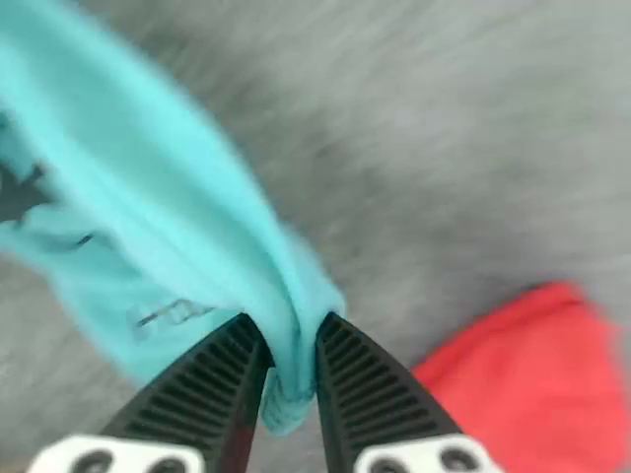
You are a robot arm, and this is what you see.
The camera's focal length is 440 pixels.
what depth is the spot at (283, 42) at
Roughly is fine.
23cm

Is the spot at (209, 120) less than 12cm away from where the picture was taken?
No

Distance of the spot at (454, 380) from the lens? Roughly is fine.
27cm

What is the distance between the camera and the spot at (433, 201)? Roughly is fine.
27cm

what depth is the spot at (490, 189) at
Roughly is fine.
27cm

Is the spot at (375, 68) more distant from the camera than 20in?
No

